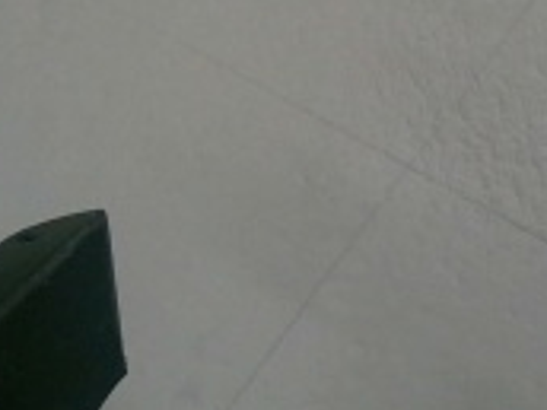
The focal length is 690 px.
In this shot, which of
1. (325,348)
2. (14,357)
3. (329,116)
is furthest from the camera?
(329,116)

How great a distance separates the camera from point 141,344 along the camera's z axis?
199 millimetres

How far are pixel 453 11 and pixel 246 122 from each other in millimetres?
75

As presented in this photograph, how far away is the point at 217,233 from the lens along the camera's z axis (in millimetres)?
207

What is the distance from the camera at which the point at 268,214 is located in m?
0.204

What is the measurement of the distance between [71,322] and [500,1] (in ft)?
0.577

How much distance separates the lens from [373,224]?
192 mm

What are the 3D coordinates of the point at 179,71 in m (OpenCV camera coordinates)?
(-0.031, -0.045, 0.239)

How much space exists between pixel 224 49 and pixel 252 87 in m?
0.021

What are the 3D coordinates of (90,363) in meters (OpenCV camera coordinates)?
(-0.022, 0.020, 0.091)

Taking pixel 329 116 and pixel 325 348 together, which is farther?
pixel 329 116

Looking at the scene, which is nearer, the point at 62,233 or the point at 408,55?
the point at 62,233

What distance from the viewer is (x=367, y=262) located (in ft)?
0.618

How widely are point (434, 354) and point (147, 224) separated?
9.5 centimetres

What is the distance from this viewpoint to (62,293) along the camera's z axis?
0.085 meters

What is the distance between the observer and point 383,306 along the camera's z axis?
0.596ft

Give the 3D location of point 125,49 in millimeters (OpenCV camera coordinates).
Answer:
(-51, -55, 251)

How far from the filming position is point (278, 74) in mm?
226

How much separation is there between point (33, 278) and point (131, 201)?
14.3cm

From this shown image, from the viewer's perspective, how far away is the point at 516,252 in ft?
0.577

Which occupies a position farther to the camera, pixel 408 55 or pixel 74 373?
pixel 408 55

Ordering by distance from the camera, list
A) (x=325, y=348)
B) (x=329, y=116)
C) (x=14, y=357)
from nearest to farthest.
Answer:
(x=14, y=357) < (x=325, y=348) < (x=329, y=116)

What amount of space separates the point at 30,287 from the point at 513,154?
146mm
